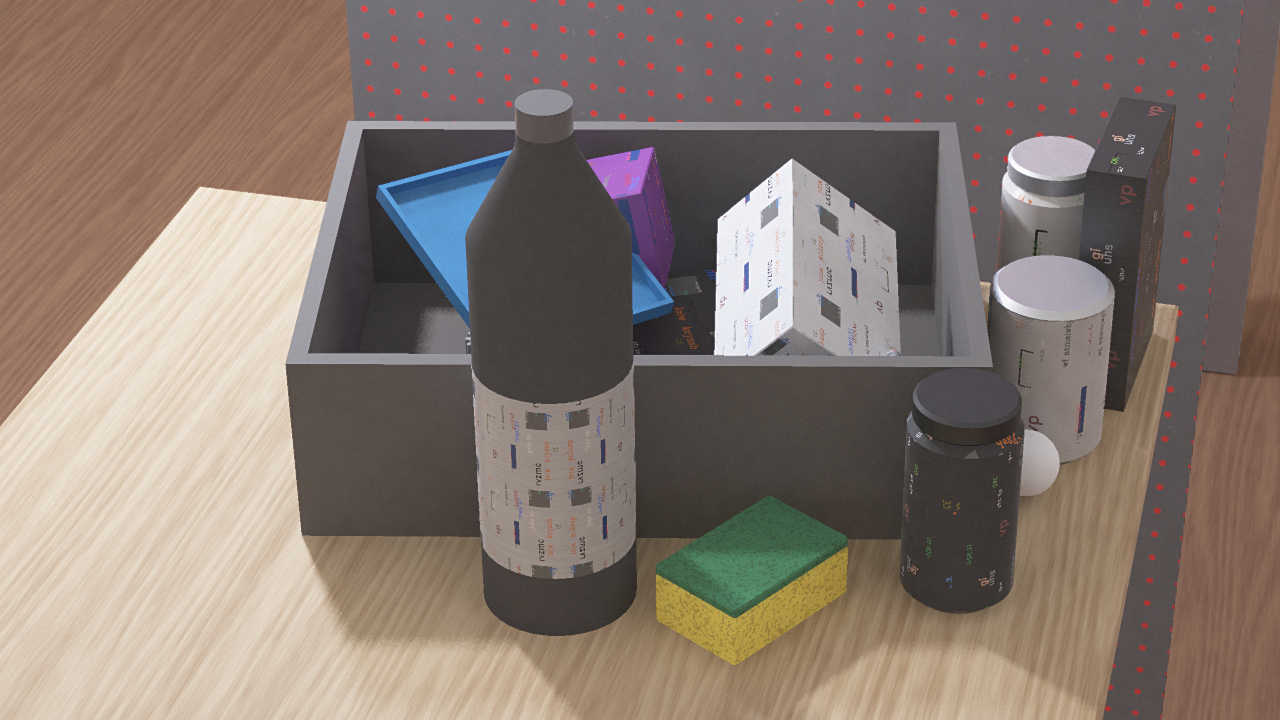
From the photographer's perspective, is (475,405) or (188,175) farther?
(188,175)

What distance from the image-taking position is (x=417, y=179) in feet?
5.56

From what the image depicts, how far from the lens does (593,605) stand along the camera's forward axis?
5.016 ft

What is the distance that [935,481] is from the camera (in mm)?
1498

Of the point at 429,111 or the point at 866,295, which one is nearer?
the point at 866,295

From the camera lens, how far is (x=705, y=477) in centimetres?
158.8

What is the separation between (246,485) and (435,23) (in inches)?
27.28

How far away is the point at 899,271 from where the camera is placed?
1845 mm

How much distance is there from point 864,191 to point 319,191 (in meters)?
1.82

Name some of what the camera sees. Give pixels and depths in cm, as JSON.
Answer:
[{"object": "can", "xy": [1054, 346], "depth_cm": 162.0}, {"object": "bottle", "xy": [553, 383], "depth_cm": 144.5}]

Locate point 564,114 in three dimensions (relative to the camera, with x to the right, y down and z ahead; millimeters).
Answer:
(-38, -125, 1398)

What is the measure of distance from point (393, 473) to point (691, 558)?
0.19 meters

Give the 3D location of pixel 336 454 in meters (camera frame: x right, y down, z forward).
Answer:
(-0.176, 0.055, 1.587)

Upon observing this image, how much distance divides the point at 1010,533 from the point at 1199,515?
144.3cm

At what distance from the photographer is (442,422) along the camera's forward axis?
5.160ft

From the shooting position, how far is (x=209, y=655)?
1523 mm

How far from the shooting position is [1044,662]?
4.951 feet

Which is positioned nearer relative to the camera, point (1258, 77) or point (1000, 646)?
point (1000, 646)
